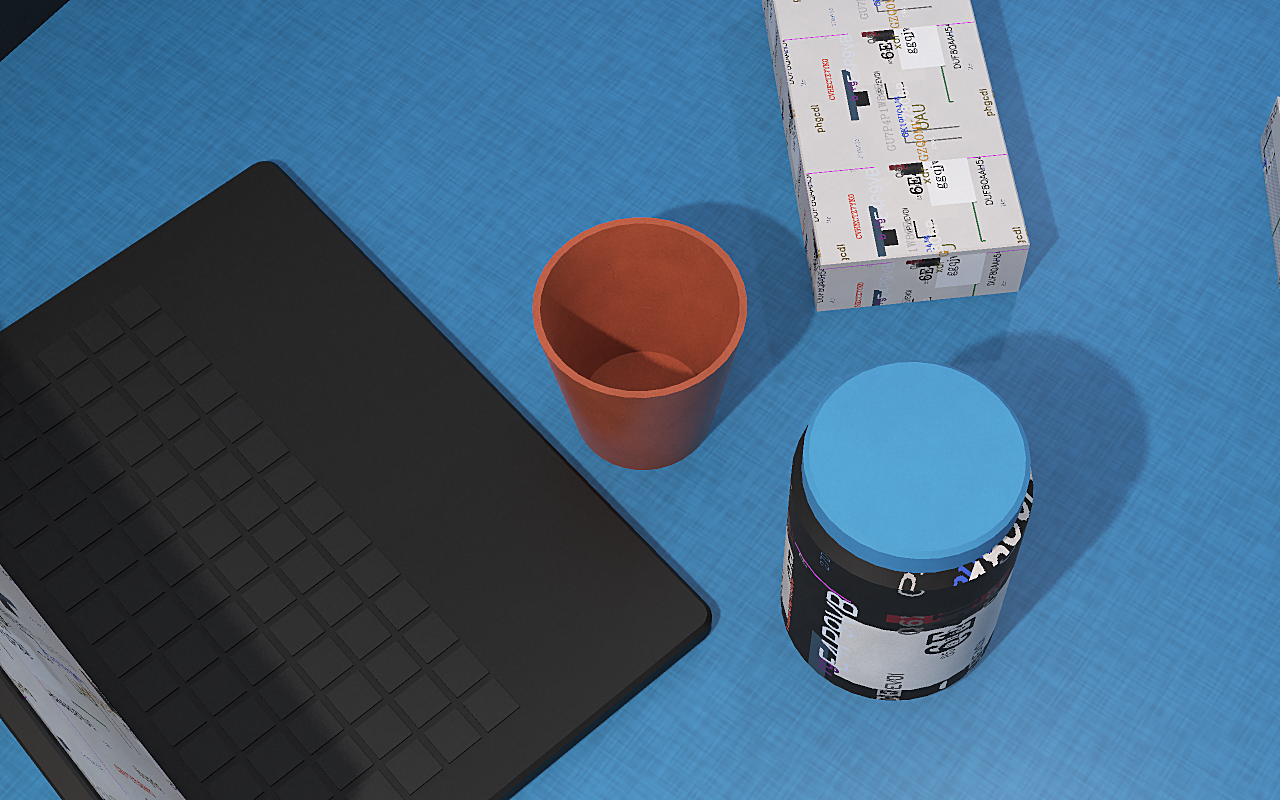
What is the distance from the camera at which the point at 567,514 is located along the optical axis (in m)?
0.838

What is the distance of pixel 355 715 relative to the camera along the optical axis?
79.5 centimetres

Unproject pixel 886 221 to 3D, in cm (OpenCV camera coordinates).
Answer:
(10.6, -7.6, 87.7)

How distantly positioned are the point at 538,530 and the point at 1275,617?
298mm

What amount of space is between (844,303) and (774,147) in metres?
0.094

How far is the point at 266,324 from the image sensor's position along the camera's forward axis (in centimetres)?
88.8

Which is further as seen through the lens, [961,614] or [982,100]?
[982,100]

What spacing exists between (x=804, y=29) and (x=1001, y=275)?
5.79 inches

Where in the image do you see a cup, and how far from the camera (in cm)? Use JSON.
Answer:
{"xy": [640, 336], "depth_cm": 87.9}

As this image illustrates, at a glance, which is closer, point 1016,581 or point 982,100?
point 1016,581

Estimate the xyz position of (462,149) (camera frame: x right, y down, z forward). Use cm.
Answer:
(-8.2, -11.6, 94.9)

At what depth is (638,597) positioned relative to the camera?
2.687ft

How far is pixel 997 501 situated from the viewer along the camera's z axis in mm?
708

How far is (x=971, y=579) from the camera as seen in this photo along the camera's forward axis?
71.5cm

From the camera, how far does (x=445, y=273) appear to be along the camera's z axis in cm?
91.4

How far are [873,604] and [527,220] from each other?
0.934ft

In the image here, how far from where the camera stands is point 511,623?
814 millimetres

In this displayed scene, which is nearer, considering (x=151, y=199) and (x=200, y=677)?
(x=200, y=677)

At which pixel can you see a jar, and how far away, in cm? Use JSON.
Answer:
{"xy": [903, 528], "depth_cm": 70.3}
